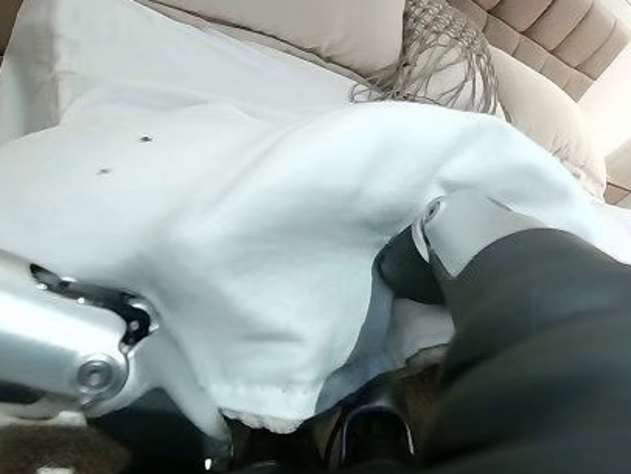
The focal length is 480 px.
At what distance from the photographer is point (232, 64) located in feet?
2.444

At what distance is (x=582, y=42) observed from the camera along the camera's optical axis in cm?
167.1

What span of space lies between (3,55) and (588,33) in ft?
5.824

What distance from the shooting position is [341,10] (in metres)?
0.934

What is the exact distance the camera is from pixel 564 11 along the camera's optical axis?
153.5cm

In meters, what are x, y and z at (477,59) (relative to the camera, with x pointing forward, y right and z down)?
(1.152, 0.403, -0.439)

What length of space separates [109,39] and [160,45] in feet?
0.233

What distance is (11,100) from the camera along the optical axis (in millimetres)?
653

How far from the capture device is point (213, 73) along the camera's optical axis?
0.693m

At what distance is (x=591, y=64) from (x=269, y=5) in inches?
58.67

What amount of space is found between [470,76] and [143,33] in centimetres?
75.0

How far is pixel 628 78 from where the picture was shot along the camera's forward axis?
2.147 metres

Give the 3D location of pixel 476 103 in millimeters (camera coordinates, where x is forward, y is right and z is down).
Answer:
(1125, 388, -323)

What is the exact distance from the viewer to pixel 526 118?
128.0 cm
